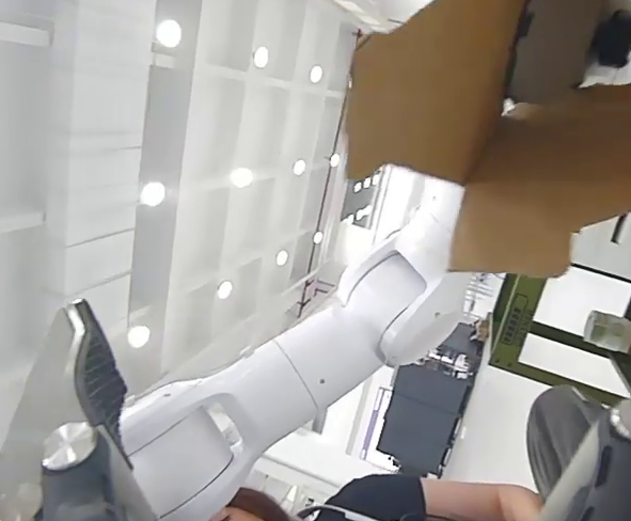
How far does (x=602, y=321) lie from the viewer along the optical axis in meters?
1.015

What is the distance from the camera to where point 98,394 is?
0.331 feet

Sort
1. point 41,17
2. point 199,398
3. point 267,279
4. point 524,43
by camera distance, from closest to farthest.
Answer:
point 524,43, point 199,398, point 41,17, point 267,279

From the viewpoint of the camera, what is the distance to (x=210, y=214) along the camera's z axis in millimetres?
5377

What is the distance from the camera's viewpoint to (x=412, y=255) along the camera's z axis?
0.472 m

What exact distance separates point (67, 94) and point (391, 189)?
4.003 m

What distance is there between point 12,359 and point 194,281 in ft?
5.815

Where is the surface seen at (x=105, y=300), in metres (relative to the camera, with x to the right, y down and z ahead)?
(-1.798, 0.355, 4.471)

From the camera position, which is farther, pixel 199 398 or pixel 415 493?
pixel 415 493

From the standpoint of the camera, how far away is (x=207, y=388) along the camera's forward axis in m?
0.493

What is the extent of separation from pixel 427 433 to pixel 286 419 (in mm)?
3836

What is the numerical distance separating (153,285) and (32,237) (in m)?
1.137

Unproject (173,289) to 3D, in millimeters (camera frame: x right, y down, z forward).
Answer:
(-1444, 313, 5227)

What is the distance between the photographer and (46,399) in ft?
0.307

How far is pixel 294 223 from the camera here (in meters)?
6.674

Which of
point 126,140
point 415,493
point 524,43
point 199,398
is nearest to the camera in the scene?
point 524,43

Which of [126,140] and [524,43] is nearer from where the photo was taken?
[524,43]

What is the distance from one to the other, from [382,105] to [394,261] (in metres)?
0.380

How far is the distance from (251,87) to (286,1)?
1.010 m

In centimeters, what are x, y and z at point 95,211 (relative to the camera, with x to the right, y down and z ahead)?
(-173.6, -36.3, 415.3)

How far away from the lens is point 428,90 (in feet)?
0.439

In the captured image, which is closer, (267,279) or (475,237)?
(475,237)

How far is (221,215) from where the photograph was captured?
5513 mm
